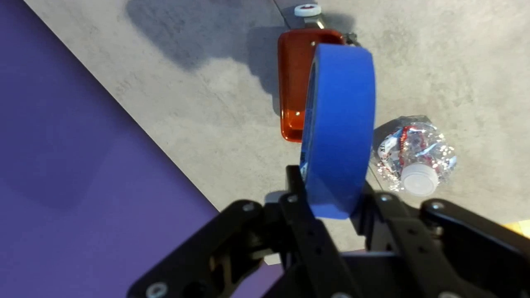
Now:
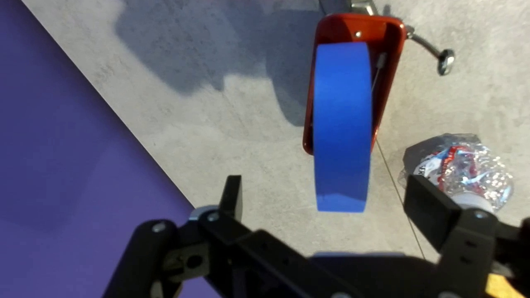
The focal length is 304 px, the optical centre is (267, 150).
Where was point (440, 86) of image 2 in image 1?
[389, 78]
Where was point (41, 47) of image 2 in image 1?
[73, 70]
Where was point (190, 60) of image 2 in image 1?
[189, 72]
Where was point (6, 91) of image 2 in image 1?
[49, 107]
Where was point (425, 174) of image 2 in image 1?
[386, 151]
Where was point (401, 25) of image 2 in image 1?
[341, 36]
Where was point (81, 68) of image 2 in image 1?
[104, 84]
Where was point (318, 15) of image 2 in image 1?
[284, 29]
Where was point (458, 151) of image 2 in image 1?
[410, 130]
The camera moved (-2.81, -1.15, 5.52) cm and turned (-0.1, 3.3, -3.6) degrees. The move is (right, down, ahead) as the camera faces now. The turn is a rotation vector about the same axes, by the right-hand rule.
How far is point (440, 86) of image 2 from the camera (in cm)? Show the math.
Same point in image 1: (389, 78)
Lens distortion: small
Without the rotation = (389, 78) rotated by (0.1, -3.3, 3.6) degrees = (373, 86)
Shift in x = 373 - 440 = -67 px
Pixels from centre = 373 - 267 = 106 px
Depth = (focal length * move right - pixels from centre * move ahead) / shift = (304 * (-2.81) - 106 * 5.52) / (-67) = (-854.24 - 585.12) / (-67) = -1439.36 / (-67) = 21.5 cm
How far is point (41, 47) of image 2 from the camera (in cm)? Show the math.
Same point in image 1: (73, 70)
Lens distortion: small
Without the rotation = (73, 70) rotated by (0.1, -3.3, 3.6) degrees = (53, 53)
Shift in x = 53 - 41 = 12 px
Pixels from centre = 53 - 267 = -214 px
Depth = (focal length * move right - pixels from centre * move ahead) / shift = (304 * (-2.81) - (-214) * 5.52) / 12 = (-854.24 - (-1181.28)) / 12 = 327.04 / 12 = 27.3 cm
